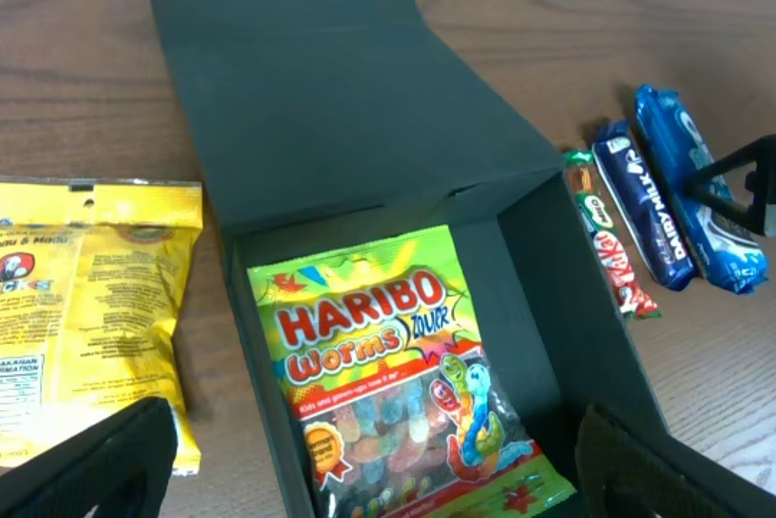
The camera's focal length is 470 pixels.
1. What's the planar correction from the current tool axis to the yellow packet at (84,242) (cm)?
left 14.9 cm / down 2.5 cm
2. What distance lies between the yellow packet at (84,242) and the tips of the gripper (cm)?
approx. 21.1 cm
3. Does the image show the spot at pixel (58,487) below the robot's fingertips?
yes
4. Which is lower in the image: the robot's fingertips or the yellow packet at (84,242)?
the robot's fingertips
